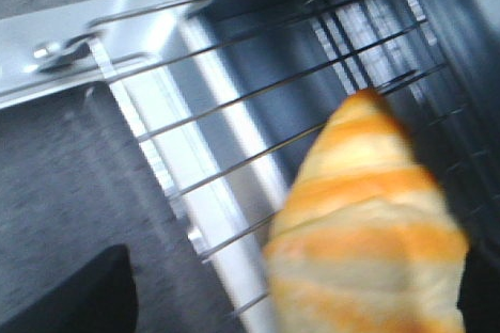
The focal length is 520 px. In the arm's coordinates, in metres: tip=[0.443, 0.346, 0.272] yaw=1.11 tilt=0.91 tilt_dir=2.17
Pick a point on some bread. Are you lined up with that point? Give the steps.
Bread: pixel (366, 250)
Going straight down, the gripper lands at: (135, 325)
Error right in the image ≈ 0.038 m
Error up in the image ≈ 0.013 m
Image right, in the arm's axes = (cos(yaw), sin(yaw)) = (cos(1.11), sin(1.11)) = (0.445, 0.896)
Image up, in the arm's axes = (-sin(yaw), cos(yaw)) = (-0.896, 0.445)
Move = error right × image right + error up × image up = 0.038 × (0.445, 0.896) + 0.013 × (-0.896, 0.445) = (0.005, 0.040) m
Goal = tip + move = (0.443, 0.346) + (0.005, 0.040) = (0.448, 0.386) m
Distance to move = √(0.005² + 0.040²) = 0.040 m
Lined up (within 0.02 m)? 0.040 ≥ 0.02, so no
